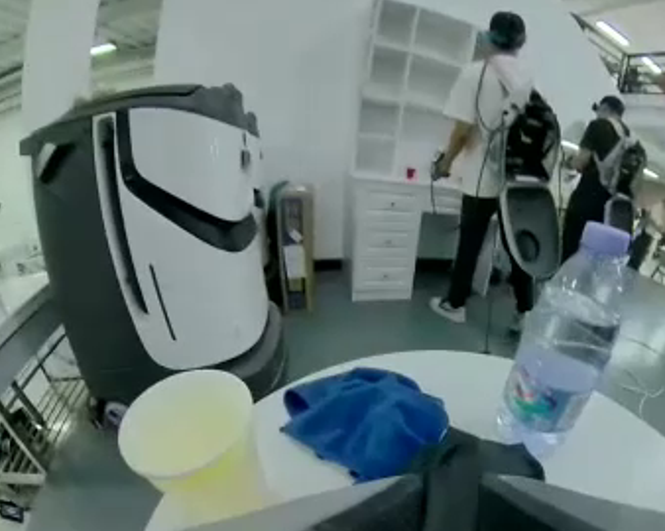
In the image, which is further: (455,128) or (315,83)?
(315,83)

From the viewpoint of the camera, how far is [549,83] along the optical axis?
1.987 metres

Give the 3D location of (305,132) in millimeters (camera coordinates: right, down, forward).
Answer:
(-211, -900, 2100)

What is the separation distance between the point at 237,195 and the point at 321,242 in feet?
4.503

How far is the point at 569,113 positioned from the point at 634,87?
3599mm

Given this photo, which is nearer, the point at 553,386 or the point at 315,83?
the point at 553,386

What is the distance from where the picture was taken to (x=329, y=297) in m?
1.975

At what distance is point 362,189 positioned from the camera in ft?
5.530

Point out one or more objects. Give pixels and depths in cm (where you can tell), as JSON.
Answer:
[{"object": "blue cloth", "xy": [366, 419], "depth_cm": 20.9}, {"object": "water bottle", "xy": [567, 349]}, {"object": "pale yellow cup", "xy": [189, 431]}, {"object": "umbrella", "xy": [496, 457]}]

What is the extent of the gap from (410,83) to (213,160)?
5.249 ft

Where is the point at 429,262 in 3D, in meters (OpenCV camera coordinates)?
(0.824, -0.044, 2.505)

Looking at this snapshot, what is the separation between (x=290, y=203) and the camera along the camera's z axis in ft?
5.183

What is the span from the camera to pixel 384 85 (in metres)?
1.898

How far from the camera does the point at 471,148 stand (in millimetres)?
1352

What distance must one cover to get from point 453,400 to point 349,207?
176.4 centimetres

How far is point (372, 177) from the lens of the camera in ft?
5.485

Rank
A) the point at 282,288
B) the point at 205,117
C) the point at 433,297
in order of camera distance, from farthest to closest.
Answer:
1. the point at 433,297
2. the point at 282,288
3. the point at 205,117

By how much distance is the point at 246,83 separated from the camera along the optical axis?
1.973m
